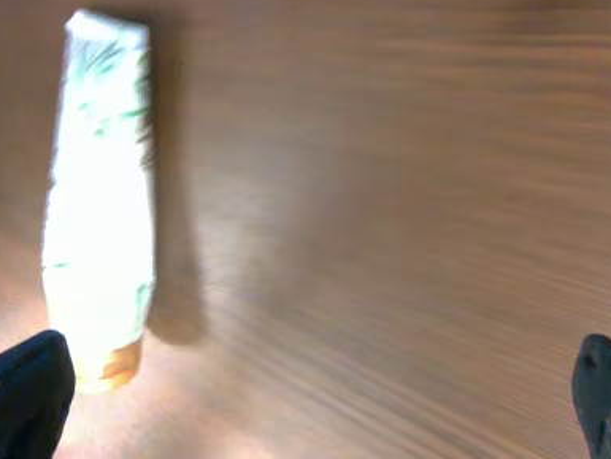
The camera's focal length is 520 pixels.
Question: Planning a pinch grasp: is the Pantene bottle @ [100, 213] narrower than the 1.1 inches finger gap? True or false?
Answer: false

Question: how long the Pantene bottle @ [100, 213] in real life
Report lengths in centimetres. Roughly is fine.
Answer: 22 centimetres

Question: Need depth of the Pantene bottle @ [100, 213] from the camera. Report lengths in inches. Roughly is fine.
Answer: 11 inches

